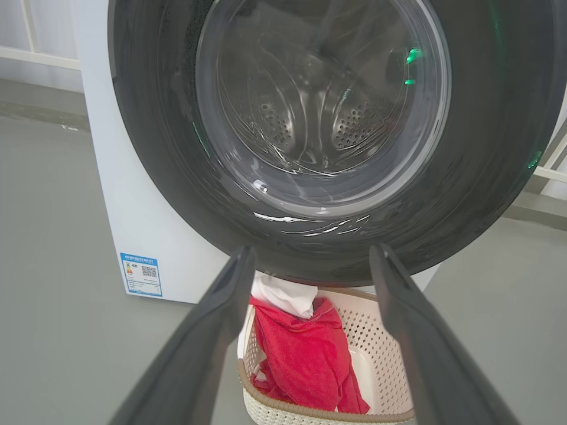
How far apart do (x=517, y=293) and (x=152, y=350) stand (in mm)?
1140

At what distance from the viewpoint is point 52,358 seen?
0.474 metres

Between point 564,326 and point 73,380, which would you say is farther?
point 564,326

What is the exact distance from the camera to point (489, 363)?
653 millimetres

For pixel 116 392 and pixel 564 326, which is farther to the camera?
pixel 564 326

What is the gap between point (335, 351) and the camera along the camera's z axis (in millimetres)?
492

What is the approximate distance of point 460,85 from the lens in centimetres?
35.1

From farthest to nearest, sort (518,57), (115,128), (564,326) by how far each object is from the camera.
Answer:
(564,326) → (115,128) → (518,57)

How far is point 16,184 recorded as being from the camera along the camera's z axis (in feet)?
2.470

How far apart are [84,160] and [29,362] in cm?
61.8

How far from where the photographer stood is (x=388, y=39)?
0.363 meters

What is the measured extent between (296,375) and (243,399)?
10.6 cm

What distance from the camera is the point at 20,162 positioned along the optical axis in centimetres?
82.2

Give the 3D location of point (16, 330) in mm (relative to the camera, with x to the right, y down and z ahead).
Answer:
(-444, 197, 493)

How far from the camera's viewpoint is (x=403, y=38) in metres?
0.358

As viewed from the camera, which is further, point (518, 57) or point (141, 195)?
point (141, 195)

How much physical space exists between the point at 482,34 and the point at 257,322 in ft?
1.700

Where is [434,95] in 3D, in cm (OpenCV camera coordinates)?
(20.3, -15.8, 37.3)

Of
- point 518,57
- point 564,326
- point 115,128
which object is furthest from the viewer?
point 564,326

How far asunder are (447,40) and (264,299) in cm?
45.6

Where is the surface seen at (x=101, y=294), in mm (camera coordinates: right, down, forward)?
(-352, 161, 580)

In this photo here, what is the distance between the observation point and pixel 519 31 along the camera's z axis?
28.4 centimetres

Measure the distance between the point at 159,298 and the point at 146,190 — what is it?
246mm
